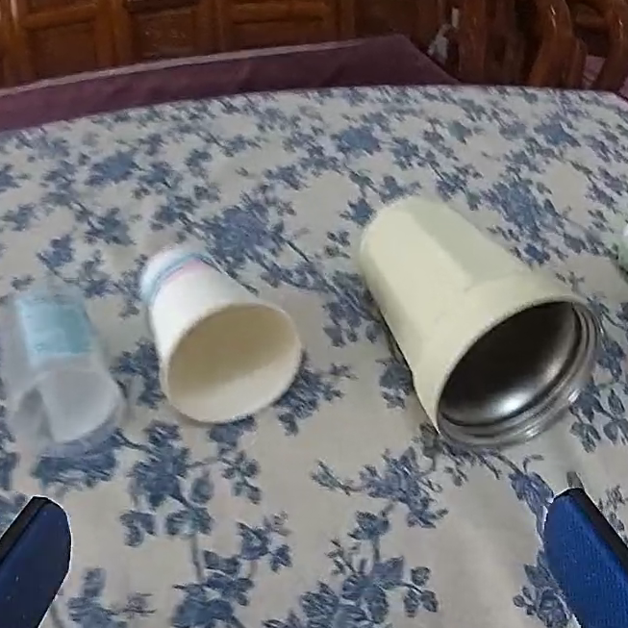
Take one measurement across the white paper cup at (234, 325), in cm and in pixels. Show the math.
True size ≈ 6.3 cm
Endpoints: (155, 344), (286, 314)
Size in pixels = √((286 - 155)² + (344 - 314)²) = 134 px
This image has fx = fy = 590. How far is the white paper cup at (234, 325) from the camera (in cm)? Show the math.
Distance = focal length × true size / size in pixels = 590 × 6.3 / 134 = 27.7 cm
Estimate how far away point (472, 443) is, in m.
0.281
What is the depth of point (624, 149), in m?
0.575
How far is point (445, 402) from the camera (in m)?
0.286
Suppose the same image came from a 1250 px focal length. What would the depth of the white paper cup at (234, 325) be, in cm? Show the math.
Distance = focal length × true size / size in pixels = 1250 × 6.3 / 134 = 58.8 cm
